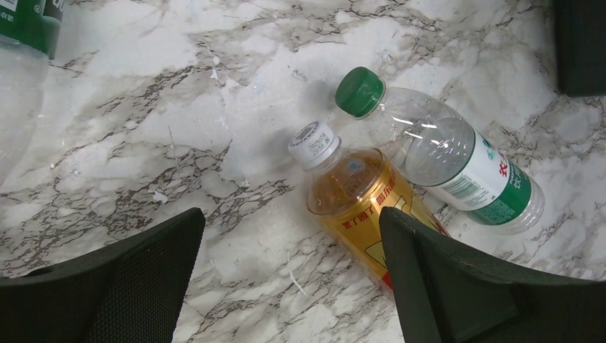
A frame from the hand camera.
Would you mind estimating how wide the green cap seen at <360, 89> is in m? 0.029 metres wide.
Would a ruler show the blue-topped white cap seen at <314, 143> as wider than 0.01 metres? yep
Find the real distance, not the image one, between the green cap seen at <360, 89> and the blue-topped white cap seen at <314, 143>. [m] Roughly 0.050 metres in a straight line.
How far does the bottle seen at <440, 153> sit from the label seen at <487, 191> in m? They're about 0.049 metres apart.
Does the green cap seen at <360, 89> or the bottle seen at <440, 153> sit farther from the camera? The bottle is further.
